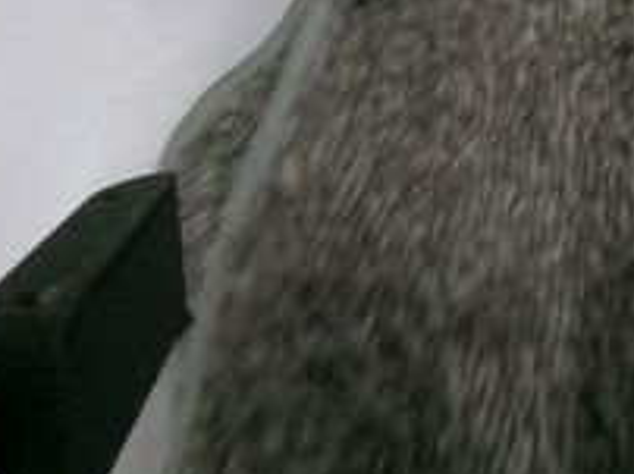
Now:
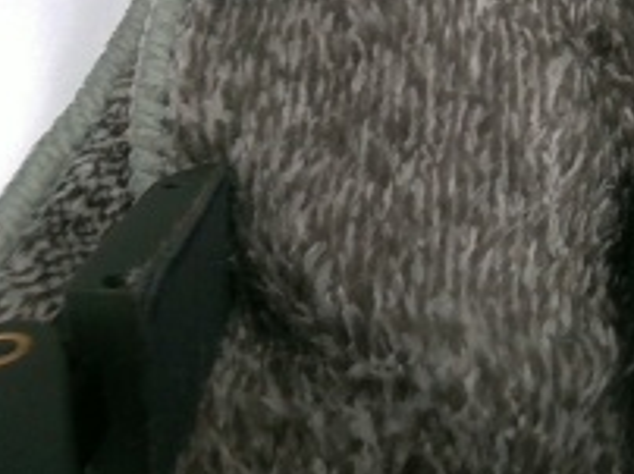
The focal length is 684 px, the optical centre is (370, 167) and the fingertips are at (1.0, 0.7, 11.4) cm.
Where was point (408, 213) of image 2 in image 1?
[469, 172]
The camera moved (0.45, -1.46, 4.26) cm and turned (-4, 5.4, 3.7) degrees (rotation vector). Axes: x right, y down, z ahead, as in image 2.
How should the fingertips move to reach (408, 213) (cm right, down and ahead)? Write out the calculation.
Same point in image 1: (469, 172)
Lens distortion: small
Without the rotation = (469, 172) rotated by (4, -5.4, -3.7) degrees = (403, 120)
Shift in y = 120 − 213 = -93 px
Pixels from centre = 120 − 167 = -47 px
Depth = (focal length × move down − pixels from centre × move ahead) / shift = (684 × (-1.46) − (-47) × 4.26) / (-93) = (-998.64 − (-200.22)) / (-93) = -798.42 / (-93) = 8.6 cm
Right of the camera = (x − centre x) × depth / focal length = (408 − 370) × 8.6 / 684 = 0.5 cm
Down from the camera = (y − centre y) × depth / focal length = (213 − 167) × 8.6 / 684 = 0.6 cm
Offset = (right, down, depth) − fingertips = (0.5, 0.6, 8.6) − (1.0, 0.7, 11.4) = (-0.5, -0.1, -2.8) cm
Would closing now pinch that exact spot? maybe
